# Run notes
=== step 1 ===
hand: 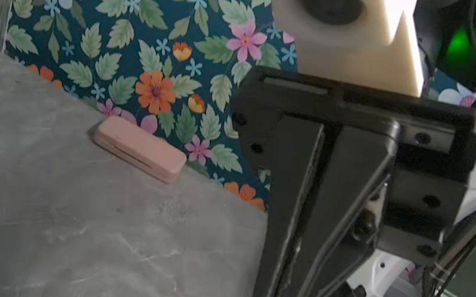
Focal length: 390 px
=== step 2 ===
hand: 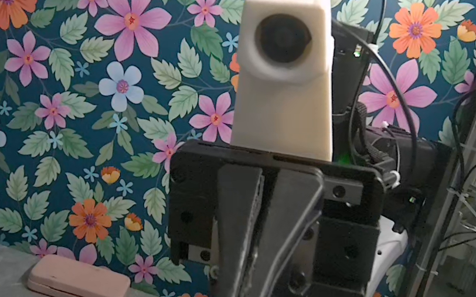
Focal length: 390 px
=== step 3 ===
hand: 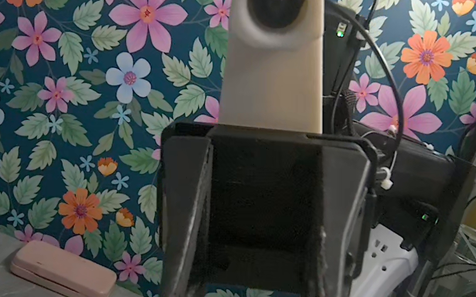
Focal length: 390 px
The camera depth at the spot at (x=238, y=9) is 16 cm.
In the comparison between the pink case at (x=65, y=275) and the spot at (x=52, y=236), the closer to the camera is the pink case at (x=65, y=275).
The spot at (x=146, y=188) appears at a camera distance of 78 cm.
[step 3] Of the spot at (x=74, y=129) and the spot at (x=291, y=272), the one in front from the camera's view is the spot at (x=291, y=272).
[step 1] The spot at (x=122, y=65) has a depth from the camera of 81 cm.
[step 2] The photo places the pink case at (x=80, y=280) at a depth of 69 cm.
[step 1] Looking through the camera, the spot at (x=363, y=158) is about 15 cm away.
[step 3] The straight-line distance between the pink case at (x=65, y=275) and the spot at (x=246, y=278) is 57 cm.
